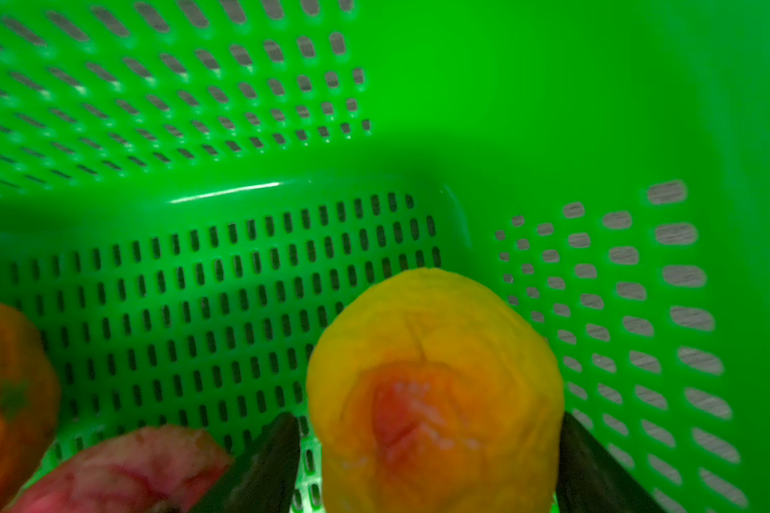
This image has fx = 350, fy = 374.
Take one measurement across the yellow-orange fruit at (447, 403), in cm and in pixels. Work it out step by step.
Real size ≈ 5.9 cm
Opposite edges: (309, 403), (563, 403)
Size in the image = 563 - 309 = 254 px
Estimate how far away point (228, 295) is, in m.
0.129
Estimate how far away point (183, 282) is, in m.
0.130
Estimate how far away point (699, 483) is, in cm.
7.2
